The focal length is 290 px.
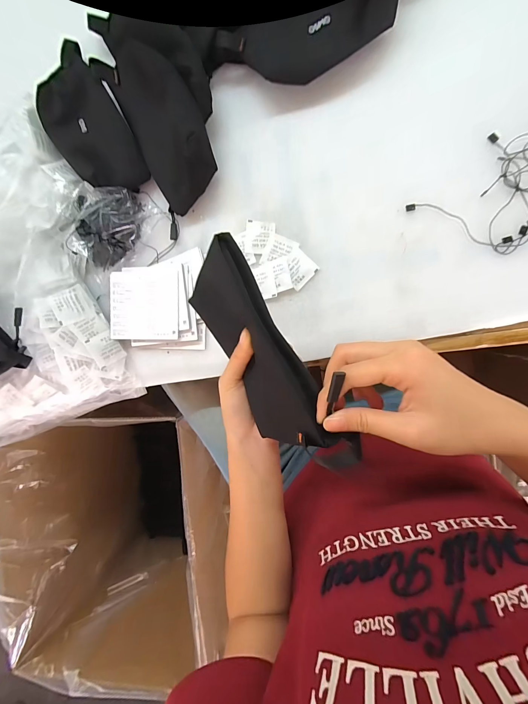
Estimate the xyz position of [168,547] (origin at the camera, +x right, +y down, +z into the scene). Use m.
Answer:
(-0.374, 0.768, 1.155)

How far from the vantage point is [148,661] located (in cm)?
84.8

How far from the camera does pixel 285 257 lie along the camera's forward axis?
38.0cm

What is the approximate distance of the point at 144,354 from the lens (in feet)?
1.402

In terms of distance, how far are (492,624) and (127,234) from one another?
525 millimetres

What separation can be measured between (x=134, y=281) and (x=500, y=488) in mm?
478

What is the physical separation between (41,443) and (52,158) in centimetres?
67.2

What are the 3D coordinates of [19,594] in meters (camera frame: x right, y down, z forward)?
(-0.587, 0.581, 0.704)

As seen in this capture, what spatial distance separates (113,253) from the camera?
41.2cm

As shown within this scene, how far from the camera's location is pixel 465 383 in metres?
0.206

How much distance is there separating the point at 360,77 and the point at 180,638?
140.3 centimetres

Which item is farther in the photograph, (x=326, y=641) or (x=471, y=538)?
(x=471, y=538)

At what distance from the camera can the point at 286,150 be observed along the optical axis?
383 millimetres

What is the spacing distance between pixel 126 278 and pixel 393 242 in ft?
1.178

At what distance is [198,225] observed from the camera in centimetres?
41.0

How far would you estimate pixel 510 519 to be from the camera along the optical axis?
0.234 metres

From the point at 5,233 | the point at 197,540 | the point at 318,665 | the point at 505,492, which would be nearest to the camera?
the point at 318,665

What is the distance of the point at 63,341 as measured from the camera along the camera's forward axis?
38.9cm

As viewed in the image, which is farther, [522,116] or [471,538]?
[522,116]

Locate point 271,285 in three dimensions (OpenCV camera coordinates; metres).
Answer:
(0.010, -0.087, 0.382)

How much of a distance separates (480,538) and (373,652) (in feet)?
0.362

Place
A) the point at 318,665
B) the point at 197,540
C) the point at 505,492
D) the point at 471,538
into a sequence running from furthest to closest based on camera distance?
1. the point at 197,540
2. the point at 505,492
3. the point at 471,538
4. the point at 318,665
